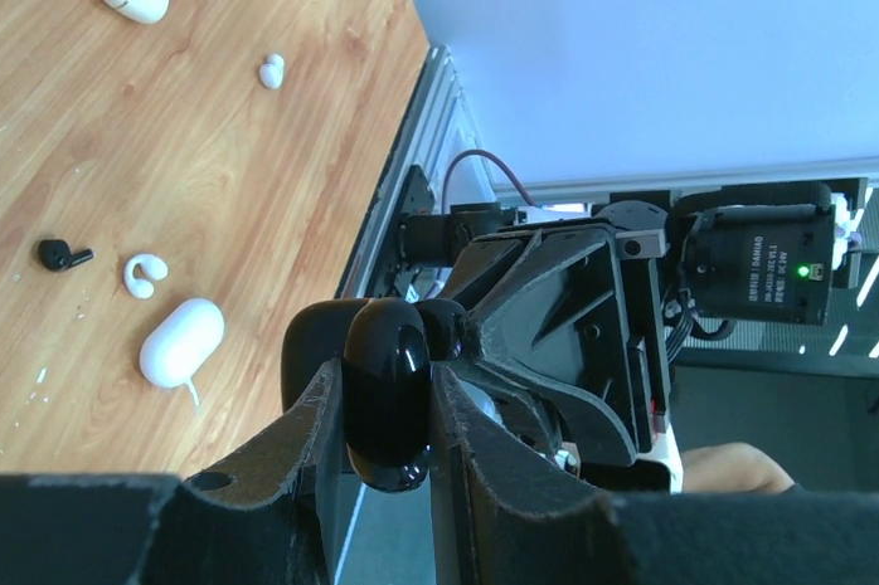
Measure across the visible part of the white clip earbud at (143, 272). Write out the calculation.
Real size ≈ 2.7 cm
Edges: (129, 291), (157, 256)
Apparent size = sqrt((157 - 129)^2 + (291 - 256)^2) = 45 px
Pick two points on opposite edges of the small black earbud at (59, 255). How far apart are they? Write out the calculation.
Real size ≈ 2.8 cm
Edges: (38, 255), (92, 255)
Apparent size = 92 - 38 = 54 px
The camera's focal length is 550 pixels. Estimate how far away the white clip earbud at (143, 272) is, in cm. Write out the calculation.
Distance from the camera = focal length * real size / apparent size = 550 * 2.7 / 45 = 33.0 cm
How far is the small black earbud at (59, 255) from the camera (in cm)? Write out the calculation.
Distance from the camera = focal length * real size / apparent size = 550 * 2.8 / 54 = 28.5 cm
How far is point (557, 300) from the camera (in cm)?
19.4
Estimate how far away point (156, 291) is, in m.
0.355
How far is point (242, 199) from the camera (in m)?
0.422
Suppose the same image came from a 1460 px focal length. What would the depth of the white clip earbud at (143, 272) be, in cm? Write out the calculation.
Distance from the camera = focal length * real size / apparent size = 1460 * 2.7 / 45 = 87.6 cm
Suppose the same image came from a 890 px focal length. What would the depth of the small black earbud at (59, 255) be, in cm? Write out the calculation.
Distance from the camera = focal length * real size / apparent size = 890 * 2.8 / 54 = 46.1 cm
